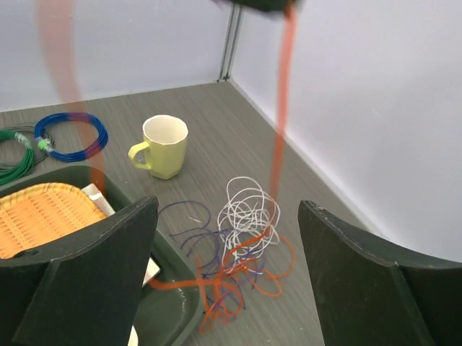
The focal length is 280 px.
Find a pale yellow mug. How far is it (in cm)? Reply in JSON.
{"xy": [164, 131], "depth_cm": 56.2}
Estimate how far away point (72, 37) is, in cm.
65.1
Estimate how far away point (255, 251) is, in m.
0.515
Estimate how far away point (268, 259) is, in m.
0.509
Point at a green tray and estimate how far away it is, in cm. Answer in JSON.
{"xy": [169, 315], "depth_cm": 41.0}
